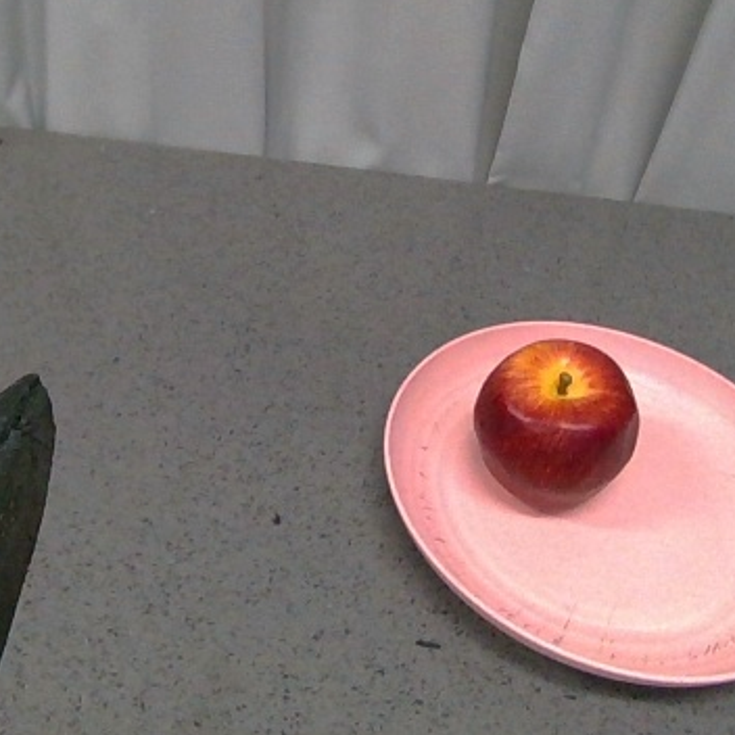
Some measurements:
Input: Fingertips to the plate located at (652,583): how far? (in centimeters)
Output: 36.4 centimeters
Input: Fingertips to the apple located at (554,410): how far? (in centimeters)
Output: 32.2 centimeters
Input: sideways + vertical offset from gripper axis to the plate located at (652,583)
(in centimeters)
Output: 15.3 centimeters to the right, 27.2 centimeters down
